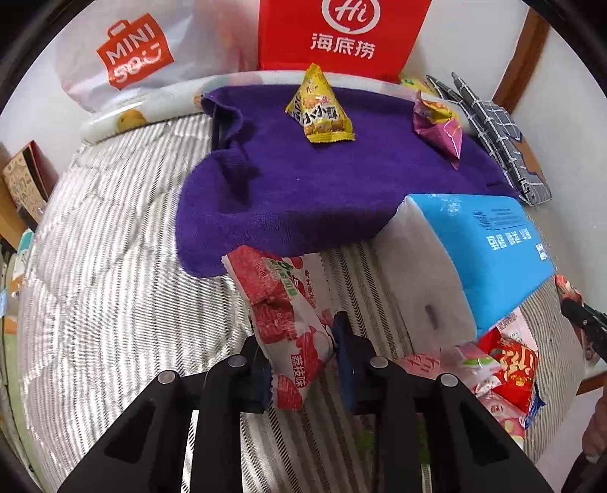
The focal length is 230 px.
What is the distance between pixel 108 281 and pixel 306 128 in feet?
0.674

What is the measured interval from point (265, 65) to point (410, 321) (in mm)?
352

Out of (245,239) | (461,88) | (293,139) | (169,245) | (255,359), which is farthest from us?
(461,88)

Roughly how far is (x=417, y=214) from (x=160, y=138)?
0.267 metres

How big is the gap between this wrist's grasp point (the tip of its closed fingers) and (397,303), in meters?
0.061

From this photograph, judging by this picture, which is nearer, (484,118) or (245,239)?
(245,239)

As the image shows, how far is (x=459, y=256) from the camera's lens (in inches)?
3.89

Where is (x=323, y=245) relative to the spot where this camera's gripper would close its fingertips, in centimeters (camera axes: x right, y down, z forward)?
(1.0, -4.3, 1.3)

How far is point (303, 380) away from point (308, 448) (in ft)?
0.191

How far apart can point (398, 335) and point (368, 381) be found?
76mm

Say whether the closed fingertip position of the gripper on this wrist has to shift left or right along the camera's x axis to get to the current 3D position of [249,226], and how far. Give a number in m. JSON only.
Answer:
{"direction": "left", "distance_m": 0.030}

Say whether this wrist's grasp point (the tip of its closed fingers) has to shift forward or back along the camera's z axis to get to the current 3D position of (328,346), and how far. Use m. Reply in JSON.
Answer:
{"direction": "back", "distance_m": 0.039}

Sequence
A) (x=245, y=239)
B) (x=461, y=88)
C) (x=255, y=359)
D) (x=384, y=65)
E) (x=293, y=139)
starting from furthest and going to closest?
(x=461, y=88), (x=384, y=65), (x=293, y=139), (x=245, y=239), (x=255, y=359)

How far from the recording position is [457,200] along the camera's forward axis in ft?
0.391

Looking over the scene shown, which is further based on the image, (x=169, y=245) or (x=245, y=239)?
(x=169, y=245)

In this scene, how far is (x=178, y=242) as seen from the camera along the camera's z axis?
12.2 centimetres

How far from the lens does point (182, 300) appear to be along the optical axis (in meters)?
0.126

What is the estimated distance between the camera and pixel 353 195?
0.182 meters

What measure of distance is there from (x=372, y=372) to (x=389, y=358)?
67 mm

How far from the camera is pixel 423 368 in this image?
0.280ft

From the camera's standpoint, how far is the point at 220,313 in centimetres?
12.7

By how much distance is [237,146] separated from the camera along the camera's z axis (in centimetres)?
17.8

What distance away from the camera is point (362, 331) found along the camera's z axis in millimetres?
134

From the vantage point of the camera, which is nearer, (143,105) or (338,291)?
(338,291)

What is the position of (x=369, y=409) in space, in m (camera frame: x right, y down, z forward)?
(0.020, 0.049, 0.062)

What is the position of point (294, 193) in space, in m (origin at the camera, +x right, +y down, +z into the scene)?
(-0.011, -0.050, 0.174)

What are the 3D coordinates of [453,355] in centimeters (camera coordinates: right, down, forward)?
(7.2, 4.8, 9.2)
